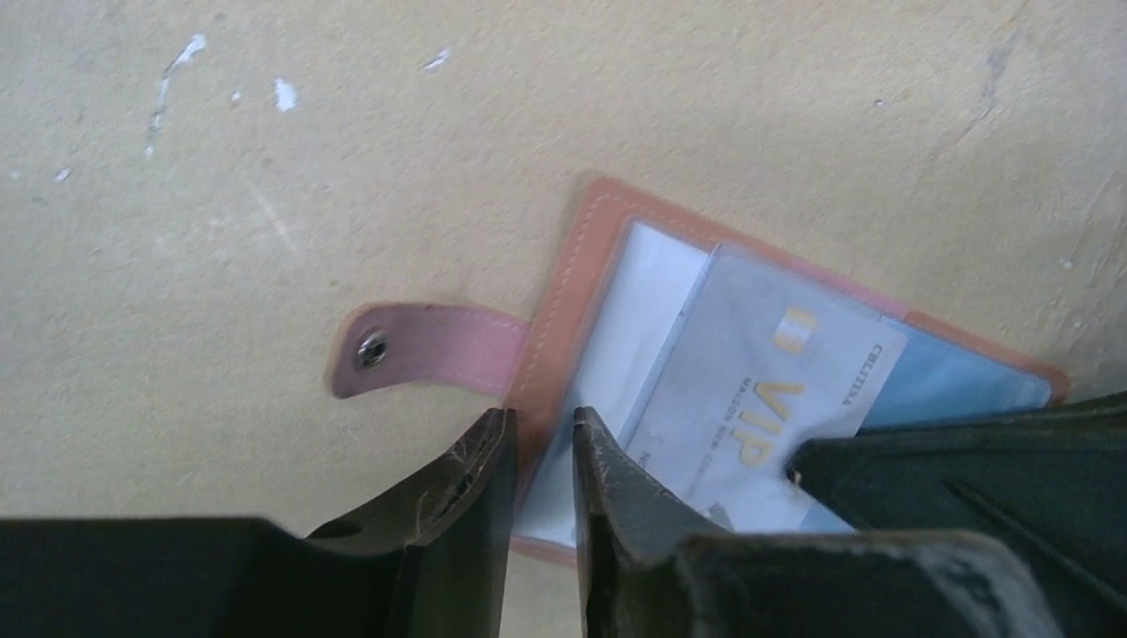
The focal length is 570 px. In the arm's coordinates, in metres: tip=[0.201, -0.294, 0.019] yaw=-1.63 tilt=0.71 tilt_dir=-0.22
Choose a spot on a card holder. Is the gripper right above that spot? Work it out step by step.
Card holder: pixel (585, 358)
Where the gripper would land: (540, 414)
Error right in the picture ~ 0.012 m
Error up in the picture ~ 0.016 m
Picture right, in the arm's axes = (cos(yaw), sin(yaw)) = (cos(-1.63), sin(-1.63)) = (-0.059, -0.998)
Picture up, in the arm's axes = (-sin(yaw), cos(yaw)) = (0.998, -0.059)
Move = error right * picture right + error up * picture up = 0.012 * (-0.059, -0.998) + 0.016 * (0.998, -0.059) = (0.015, -0.013) m
Target = tip + move = (0.201, -0.294) + (0.015, -0.013) = (0.216, -0.307) m
Length of the move = sqrt(0.015**2 + (-0.013)**2) = 0.01985 m
Lined up (within 0.02 m)? 0.01985 < 0.02, so yes
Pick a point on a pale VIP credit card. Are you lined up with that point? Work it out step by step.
Pale VIP credit card: pixel (768, 378)
Where the gripper would land: (540, 414)
Error right in the picture ~ 0.062 m
Error up in the picture ~ 0.010 m
Picture right, in the arm's axes = (cos(yaw), sin(yaw)) = (cos(-1.63), sin(-1.63)) = (-0.059, -0.998)
Picture up, in the arm's axes = (-sin(yaw), cos(yaw)) = (0.998, -0.059)
Move = error right * picture right + error up * picture up = 0.062 * (-0.059, -0.998) + 0.010 * (0.998, -0.059) = (0.006, -0.062) m
Target = tip + move = (0.201, -0.294) + (0.006, -0.062) = (0.207, -0.356) m
Length of the move = sqrt(0.006**2 + (-0.062)**2) = 0.062 m
Lined up (within 0.02 m)? 0.062 >= 0.02, so no
